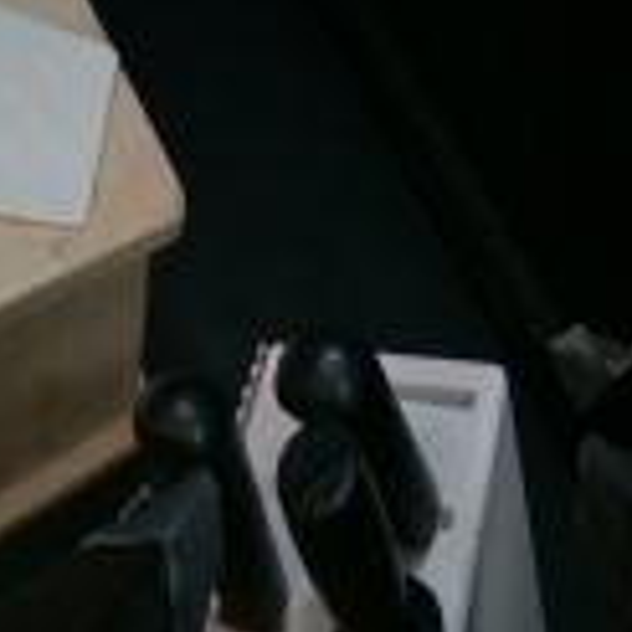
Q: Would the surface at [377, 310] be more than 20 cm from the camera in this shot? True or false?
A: true
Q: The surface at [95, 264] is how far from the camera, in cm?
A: 20.5
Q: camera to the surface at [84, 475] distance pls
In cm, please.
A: 27.6
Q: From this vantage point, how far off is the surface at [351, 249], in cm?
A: 34.0
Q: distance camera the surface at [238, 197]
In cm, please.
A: 33.9
